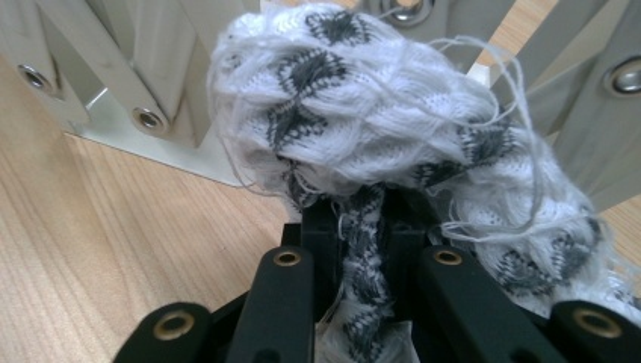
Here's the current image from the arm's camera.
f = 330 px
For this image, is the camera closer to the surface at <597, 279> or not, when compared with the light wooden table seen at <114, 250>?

yes

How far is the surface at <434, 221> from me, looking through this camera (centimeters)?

It's about 8.6 cm away.

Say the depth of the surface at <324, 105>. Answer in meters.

Maybe 0.065 m.

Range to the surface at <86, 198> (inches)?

The surface at <86, 198> sits about 5.0 in away.

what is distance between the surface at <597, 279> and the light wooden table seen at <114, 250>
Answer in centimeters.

Straight line: 14.7 cm.

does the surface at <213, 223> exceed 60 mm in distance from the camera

yes

